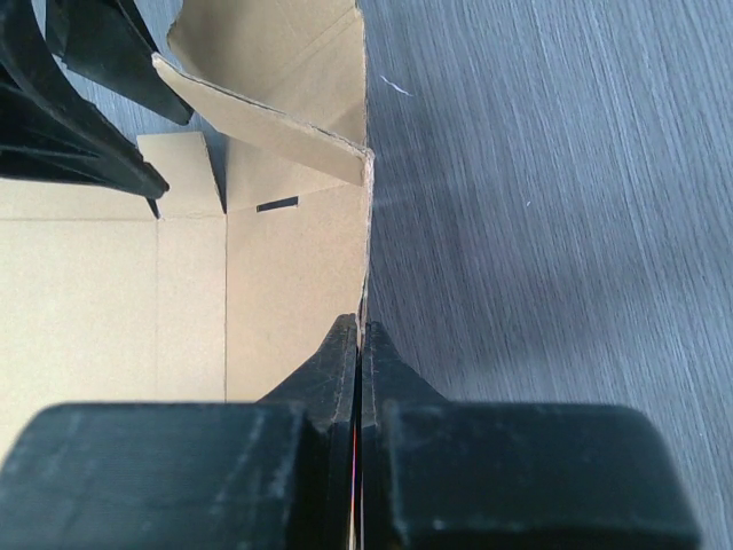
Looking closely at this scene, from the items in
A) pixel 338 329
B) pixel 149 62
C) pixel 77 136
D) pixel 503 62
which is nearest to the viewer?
pixel 338 329

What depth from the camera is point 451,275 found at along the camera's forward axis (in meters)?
0.280

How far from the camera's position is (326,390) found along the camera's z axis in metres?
0.086

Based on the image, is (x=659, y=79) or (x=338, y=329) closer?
(x=338, y=329)

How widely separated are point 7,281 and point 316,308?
270mm

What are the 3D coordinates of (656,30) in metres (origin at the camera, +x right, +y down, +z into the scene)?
(0.161, -0.136, 0.247)

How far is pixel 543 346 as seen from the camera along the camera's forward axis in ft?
0.878

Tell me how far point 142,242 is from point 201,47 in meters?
0.152

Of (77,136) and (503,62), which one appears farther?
(503,62)

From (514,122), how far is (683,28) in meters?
0.099

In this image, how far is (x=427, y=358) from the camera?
0.285 m

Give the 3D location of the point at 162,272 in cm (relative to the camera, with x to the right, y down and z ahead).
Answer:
(-15.2, -0.2, 32.9)

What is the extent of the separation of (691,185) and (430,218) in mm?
145

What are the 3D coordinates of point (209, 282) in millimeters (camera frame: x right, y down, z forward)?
(-114, 6, 320)

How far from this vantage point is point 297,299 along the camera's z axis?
0.295 metres

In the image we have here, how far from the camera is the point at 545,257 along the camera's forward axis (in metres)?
0.266

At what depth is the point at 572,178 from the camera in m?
0.261

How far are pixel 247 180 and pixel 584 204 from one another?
214 millimetres

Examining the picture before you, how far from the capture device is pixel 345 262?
0.281m

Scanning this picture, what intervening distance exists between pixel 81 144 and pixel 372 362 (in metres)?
0.186

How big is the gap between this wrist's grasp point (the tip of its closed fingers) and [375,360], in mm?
45

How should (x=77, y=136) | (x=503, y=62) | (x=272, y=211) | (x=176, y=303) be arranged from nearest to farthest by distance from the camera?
1. (x=77, y=136)
2. (x=503, y=62)
3. (x=272, y=211)
4. (x=176, y=303)

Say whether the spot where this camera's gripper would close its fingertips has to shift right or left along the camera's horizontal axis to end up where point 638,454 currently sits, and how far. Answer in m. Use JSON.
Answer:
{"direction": "right", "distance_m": 0.023}

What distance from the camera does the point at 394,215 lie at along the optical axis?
0.288 metres

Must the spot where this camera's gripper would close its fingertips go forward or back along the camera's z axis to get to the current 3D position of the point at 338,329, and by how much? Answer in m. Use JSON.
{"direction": "back", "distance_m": 0.019}

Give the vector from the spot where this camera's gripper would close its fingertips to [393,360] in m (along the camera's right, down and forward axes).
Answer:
(0.009, 0.002, -0.045)

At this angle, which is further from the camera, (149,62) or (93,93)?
(93,93)
